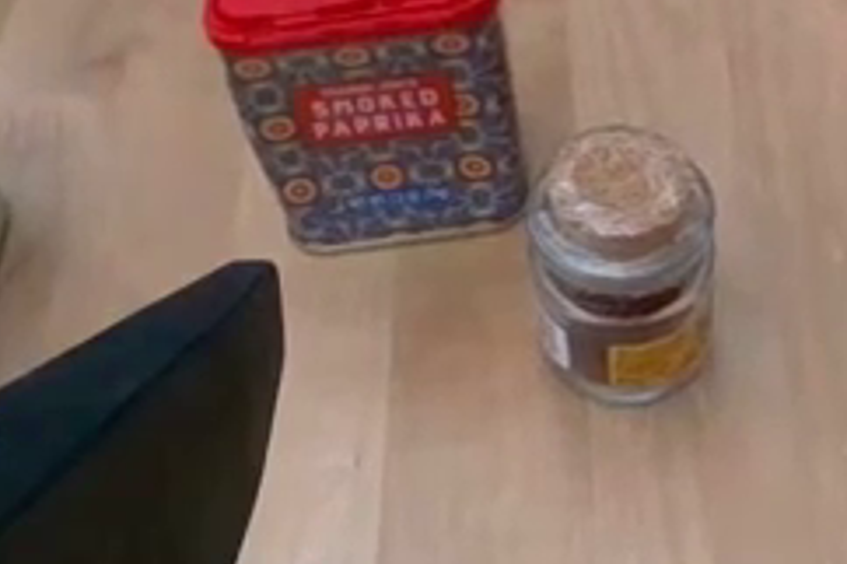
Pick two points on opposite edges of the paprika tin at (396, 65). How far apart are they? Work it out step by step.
Real size: about 6.2 cm
Opposite edges: (233, 87), (504, 51)
Apparent size = sqrt((504 - 233)^2 + (87 - 51)^2) = 273 px
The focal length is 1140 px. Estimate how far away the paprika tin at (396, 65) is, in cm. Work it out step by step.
Depth = focal length * real size / apparent size = 1140 * 6.2 / 273 = 25.9 cm
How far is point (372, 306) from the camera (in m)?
0.288
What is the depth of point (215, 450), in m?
0.085
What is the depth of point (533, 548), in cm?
24.2
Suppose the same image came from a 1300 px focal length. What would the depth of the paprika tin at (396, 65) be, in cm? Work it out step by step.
Depth = focal length * real size / apparent size = 1300 * 6.2 / 273 = 29.5 cm
